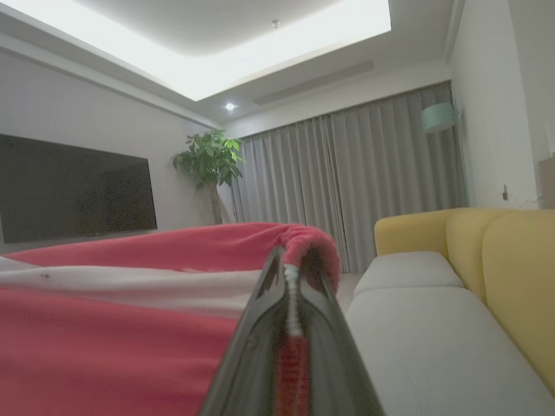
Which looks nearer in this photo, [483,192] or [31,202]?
[31,202]

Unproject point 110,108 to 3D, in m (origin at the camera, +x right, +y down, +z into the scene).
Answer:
(-1.556, -0.925, 2.821)

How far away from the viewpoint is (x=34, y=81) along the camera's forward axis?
2268mm

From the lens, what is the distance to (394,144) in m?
3.407

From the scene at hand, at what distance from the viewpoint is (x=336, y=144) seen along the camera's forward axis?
3.705 metres

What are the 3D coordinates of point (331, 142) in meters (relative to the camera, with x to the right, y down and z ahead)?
(0.688, -0.822, 3.733)

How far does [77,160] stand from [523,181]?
3.037 metres

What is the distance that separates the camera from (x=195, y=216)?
3541 mm

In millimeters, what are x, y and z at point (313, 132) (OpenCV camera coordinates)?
(476, -969, 3838)

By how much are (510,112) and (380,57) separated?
1.922m

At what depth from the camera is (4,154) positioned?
1935 millimetres

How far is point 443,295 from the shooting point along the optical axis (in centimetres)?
117.5

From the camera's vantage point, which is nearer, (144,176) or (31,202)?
(31,202)

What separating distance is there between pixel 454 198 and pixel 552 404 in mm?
3054

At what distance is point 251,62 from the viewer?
3214 mm

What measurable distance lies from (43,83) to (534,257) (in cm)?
315.5

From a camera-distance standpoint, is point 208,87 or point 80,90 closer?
point 80,90

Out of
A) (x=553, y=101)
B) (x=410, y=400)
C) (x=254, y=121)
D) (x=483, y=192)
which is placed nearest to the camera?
(x=410, y=400)

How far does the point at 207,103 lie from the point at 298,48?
140.0cm

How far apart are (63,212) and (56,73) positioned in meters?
1.157

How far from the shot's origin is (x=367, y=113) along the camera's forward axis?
354.9cm

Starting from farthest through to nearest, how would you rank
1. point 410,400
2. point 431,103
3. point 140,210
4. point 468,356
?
point 431,103 → point 140,210 → point 468,356 → point 410,400

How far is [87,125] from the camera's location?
2.587 m
